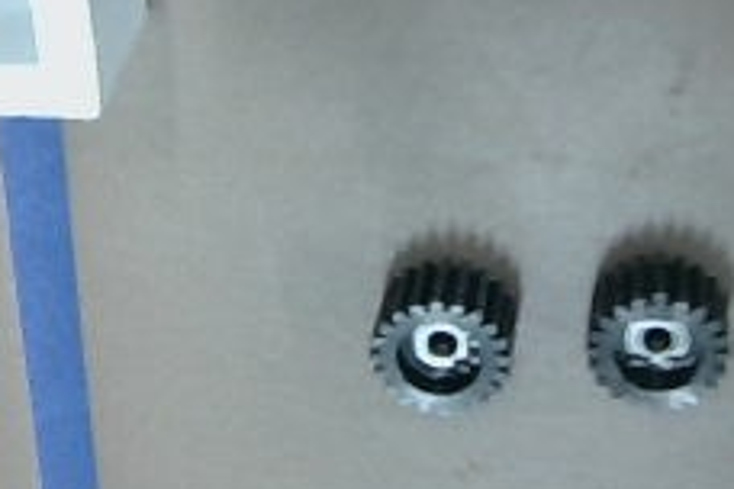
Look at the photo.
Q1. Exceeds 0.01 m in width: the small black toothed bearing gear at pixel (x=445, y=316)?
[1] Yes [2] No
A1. [1]

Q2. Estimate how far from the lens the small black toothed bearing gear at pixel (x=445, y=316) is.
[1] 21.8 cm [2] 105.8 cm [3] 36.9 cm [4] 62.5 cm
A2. [1]

